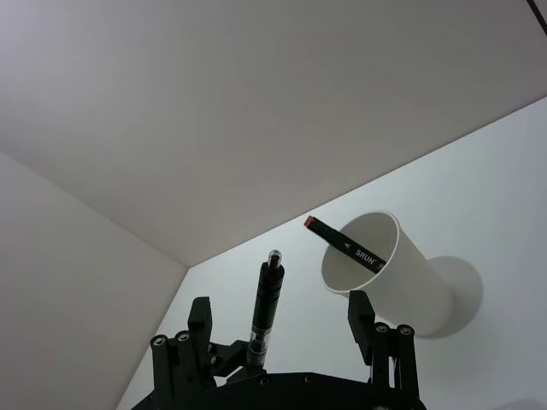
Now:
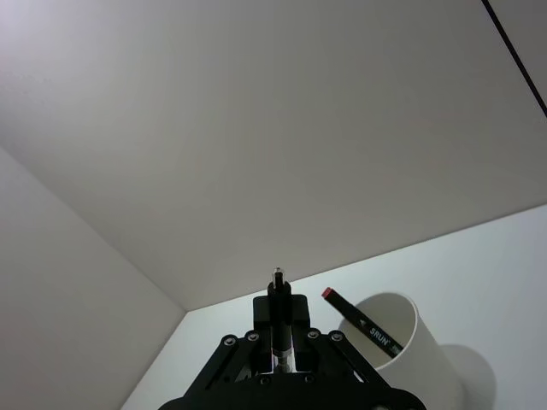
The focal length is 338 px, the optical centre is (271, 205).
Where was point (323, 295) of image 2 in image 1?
[305, 224]
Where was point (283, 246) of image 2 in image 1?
[270, 189]
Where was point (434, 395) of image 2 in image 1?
[422, 304]
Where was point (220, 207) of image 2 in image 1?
[202, 158]
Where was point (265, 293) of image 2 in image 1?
[260, 239]
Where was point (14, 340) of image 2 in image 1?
[23, 314]
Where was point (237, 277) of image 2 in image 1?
[231, 227]
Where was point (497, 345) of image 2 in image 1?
[484, 251]
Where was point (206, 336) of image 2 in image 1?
[209, 288]
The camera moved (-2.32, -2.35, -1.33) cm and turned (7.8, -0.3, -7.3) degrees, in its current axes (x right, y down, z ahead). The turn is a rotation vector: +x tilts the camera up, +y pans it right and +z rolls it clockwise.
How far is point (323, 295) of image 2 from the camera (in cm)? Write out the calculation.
In image 1: (305, 224)
Lens distortion: small
Without the rotation = (305, 224) rotated by (-7.8, 0.3, 7.3) degrees = (302, 275)
Shift in x = 302 - 323 = -21 px
Pixels from centre = 302 - 271 = 31 px
Depth = (focal length * move right - pixels from centre * move ahead) / shift = (338 * (-2.32) - 31 * (-1.33)) / (-21) = (-784.16 - (-41.23)) / (-21) = -742.93 / (-21) = 35.4 cm
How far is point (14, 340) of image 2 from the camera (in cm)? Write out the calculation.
In image 1: (23, 314)
Lens distortion: small
Without the rotation = (23, 314) rotated by (-7.8, 0.3, 7.3) degrees = (-2, 332)
Shift in x = -2 - 14 = -16 px
Pixels from centre = -2 - 271 = -273 px
Depth = (focal length * move right - pixels from centre * move ahead) / shift = (338 * (-2.32) - (-273) * (-1.33)) / (-16) = (-784.16 - 363.09) / (-16) = -1147.25 / (-16) = 71.7 cm
